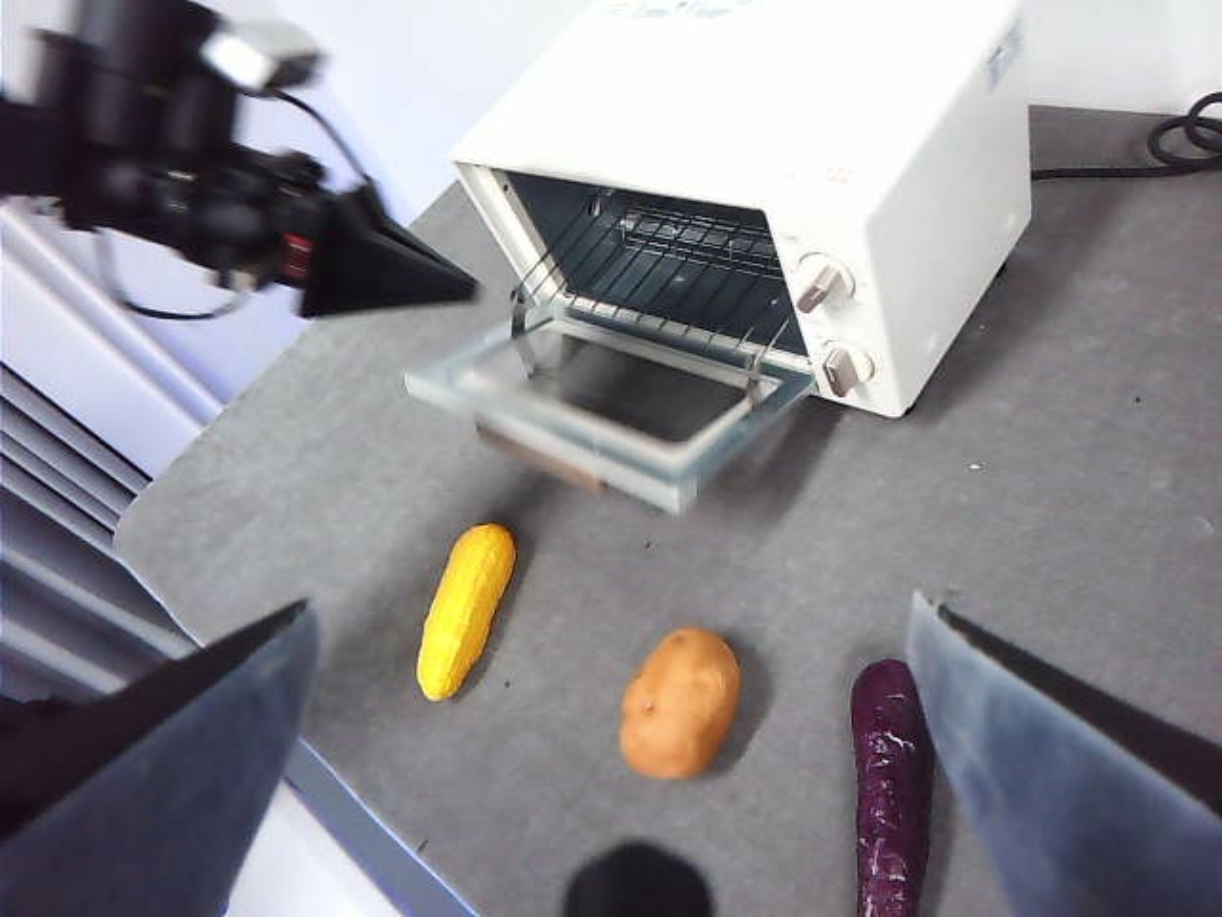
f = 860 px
Query: Sweeping a sheet leftward across the whole view, which ends up covered first: the eggplant or the corn?
Result: the eggplant
Query: If the potato got shoved toward the eggplant, would it move to the right from the camera's view?
Result: yes
Query: If you nudge a selection box from the potato to the corn on this image using arrow keys, do you press left or right?
Result: left
